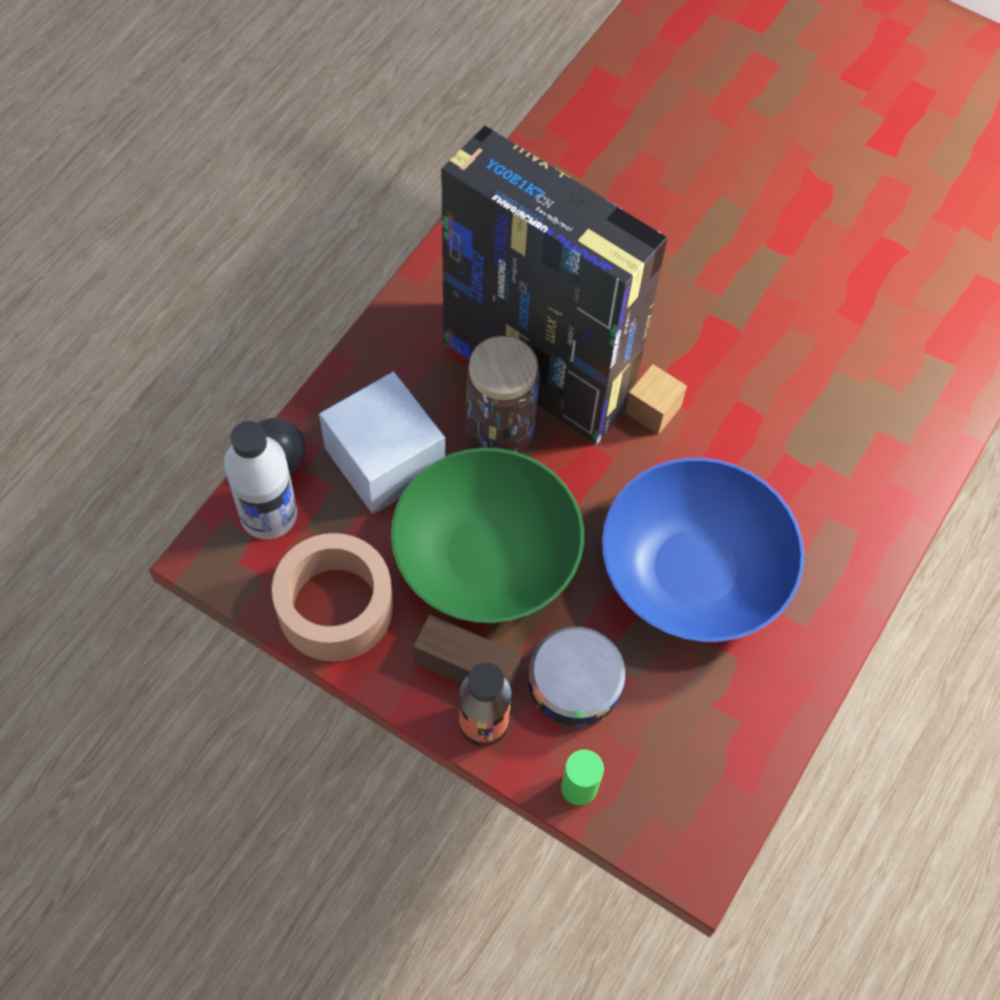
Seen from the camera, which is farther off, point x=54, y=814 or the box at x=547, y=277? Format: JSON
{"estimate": "point x=54, y=814"}
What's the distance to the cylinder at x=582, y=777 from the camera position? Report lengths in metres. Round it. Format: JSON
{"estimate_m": 1.2}
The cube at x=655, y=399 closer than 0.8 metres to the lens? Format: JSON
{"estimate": false}
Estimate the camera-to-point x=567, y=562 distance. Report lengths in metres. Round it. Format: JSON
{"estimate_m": 1.3}
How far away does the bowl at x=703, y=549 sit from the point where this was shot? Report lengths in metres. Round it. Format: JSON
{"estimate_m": 1.4}
